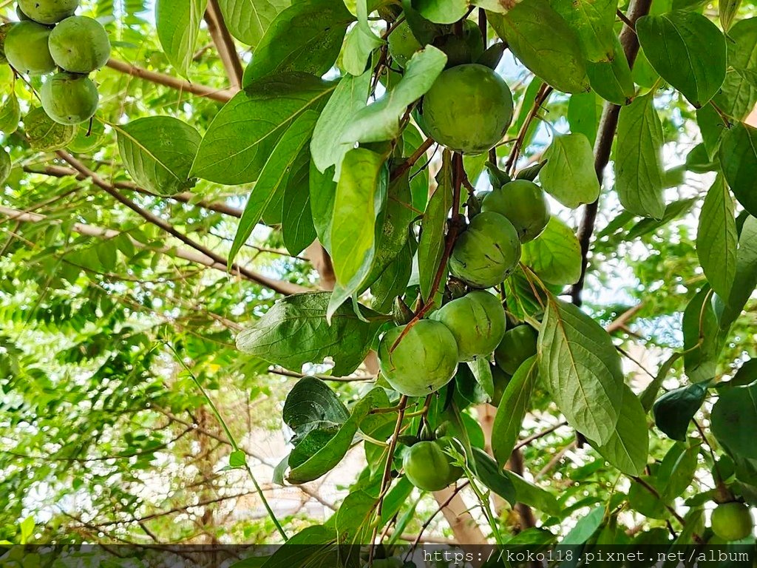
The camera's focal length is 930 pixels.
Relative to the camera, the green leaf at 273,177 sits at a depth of 52.5 centimetres.
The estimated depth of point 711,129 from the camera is 74.6 centimetres.
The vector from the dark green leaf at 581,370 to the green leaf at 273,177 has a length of 26.4 centimetres.
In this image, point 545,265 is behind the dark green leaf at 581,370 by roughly 14.6 centimetres.
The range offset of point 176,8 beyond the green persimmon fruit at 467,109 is 10.2 centimetres.
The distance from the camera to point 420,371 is 56.5 centimetres.
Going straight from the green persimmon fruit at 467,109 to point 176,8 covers 22.3 centimetres.
